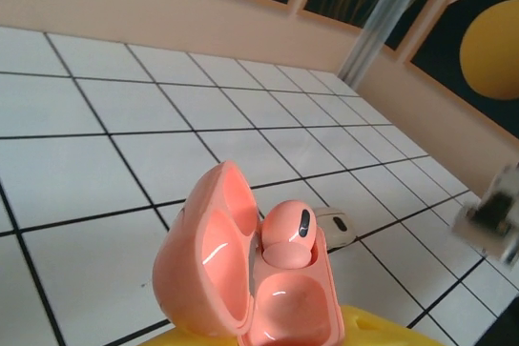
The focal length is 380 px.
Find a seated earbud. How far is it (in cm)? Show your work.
Location: (289, 229)
Edge pixels: (261, 234), (315, 234)
Apparent span = 315 - 261 = 54 px
Actual span ≈ 1.5 cm
Depth = focal length × actual span / apparent span = 380 × 1.5 / 54 = 10.6 cm
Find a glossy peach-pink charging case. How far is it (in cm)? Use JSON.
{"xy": [286, 326], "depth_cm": 7.7}
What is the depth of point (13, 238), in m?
0.25
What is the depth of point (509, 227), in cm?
22.4
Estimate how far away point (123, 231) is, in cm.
29.0
